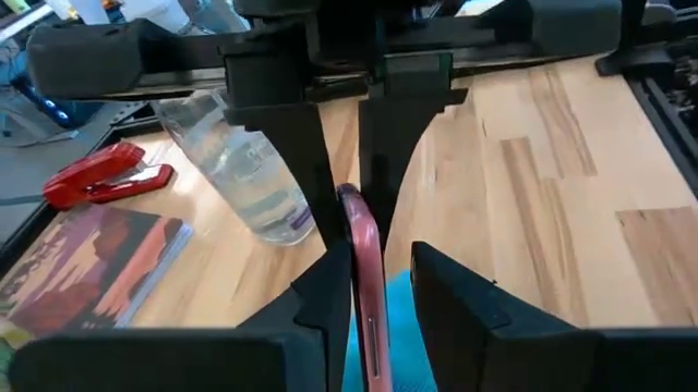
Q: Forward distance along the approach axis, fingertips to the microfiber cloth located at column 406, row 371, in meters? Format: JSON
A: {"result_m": 0.078}
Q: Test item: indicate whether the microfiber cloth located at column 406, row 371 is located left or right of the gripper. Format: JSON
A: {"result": "right"}
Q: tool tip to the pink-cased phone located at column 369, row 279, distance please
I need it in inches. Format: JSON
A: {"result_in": 0.3}
